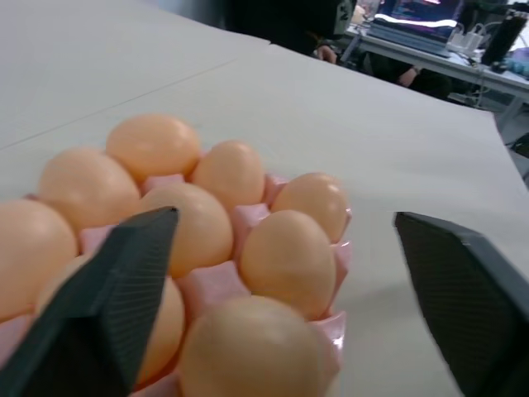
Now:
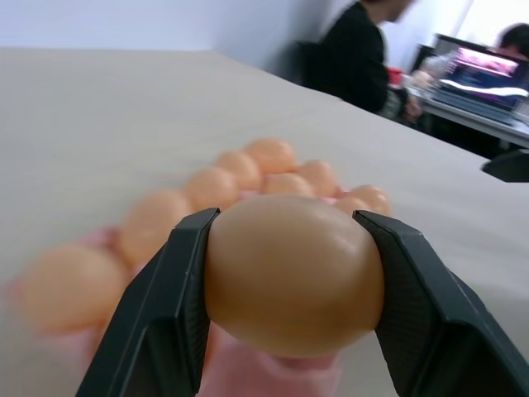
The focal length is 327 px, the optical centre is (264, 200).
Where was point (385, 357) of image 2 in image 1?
on the gripper
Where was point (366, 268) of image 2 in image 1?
moved
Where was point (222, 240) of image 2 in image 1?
moved
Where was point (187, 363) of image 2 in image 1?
on the gripper
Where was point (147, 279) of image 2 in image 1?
on the gripper
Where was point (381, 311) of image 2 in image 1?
on the gripper
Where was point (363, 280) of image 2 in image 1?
moved
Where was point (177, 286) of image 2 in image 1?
on the gripper
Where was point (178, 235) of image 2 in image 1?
on the gripper
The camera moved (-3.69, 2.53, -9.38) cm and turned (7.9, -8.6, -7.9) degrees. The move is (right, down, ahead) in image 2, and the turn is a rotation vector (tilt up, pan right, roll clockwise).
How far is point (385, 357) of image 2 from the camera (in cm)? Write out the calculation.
Match in image 1: it moves with the camera, so can't triangulate
Depth: about 7.7 cm
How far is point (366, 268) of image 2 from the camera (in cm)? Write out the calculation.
Match in image 1: it moved, so can't triangulate
Depth: about 7.8 cm
